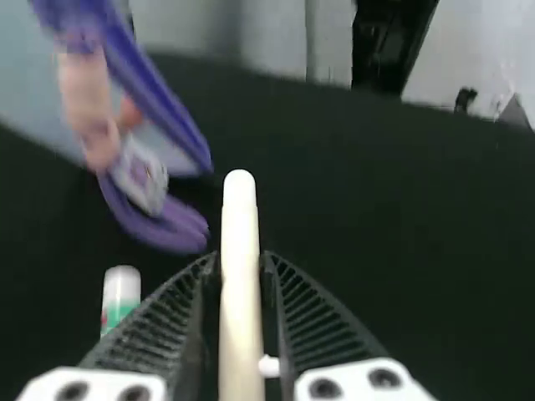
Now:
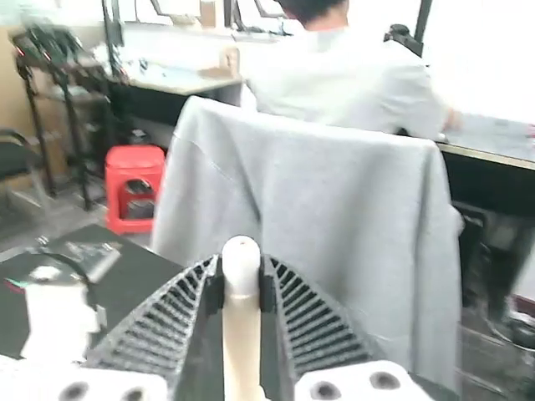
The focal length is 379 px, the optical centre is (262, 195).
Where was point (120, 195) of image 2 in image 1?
out of view
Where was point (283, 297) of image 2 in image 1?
on the gripper
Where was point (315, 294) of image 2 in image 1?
on the gripper
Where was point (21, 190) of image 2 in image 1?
out of view
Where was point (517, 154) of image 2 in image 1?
out of view
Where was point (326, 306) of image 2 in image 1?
on the gripper
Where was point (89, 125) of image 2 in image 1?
out of view
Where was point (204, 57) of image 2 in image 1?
out of view
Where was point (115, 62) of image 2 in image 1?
out of view
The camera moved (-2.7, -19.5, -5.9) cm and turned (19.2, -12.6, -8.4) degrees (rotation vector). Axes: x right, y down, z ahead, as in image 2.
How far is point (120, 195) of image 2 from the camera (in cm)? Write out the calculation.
Match in image 1: out of view, so can't triangulate
Depth by eye ~ 153.4 cm
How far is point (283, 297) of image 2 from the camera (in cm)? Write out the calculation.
Match in image 1: it moves with the camera, so can't triangulate
Depth by eye ~ 10.9 cm
